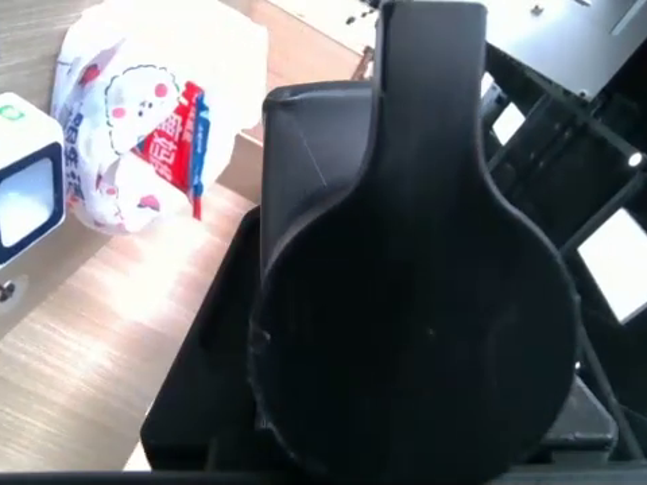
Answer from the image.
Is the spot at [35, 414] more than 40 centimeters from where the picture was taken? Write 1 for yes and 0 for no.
1
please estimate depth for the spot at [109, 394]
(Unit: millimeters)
583 millimeters
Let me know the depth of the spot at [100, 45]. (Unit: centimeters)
39.5 centimeters
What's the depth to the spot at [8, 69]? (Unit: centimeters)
34.5 centimeters
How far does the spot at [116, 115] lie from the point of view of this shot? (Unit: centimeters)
41.4 centimeters
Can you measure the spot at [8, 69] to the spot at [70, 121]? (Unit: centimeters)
7.4 centimeters
